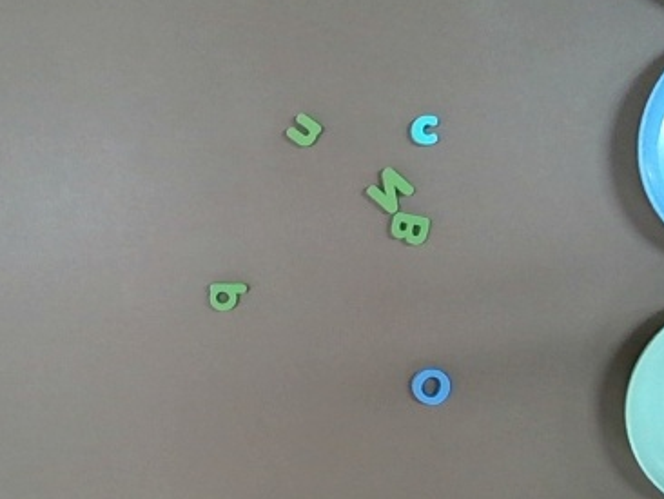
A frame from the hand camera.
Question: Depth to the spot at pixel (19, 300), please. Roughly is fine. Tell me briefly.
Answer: Somewhere near 0.61m.

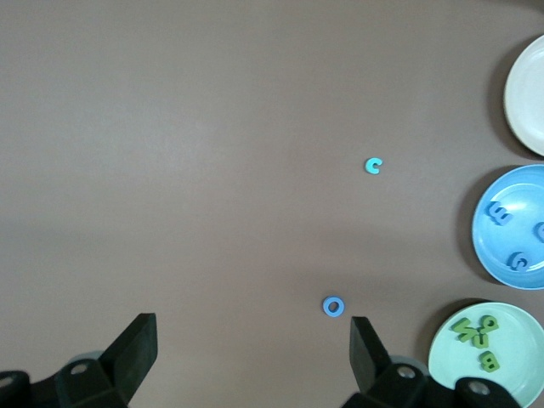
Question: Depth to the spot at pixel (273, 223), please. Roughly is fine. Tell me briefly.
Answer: Somewhere near 0.52m.

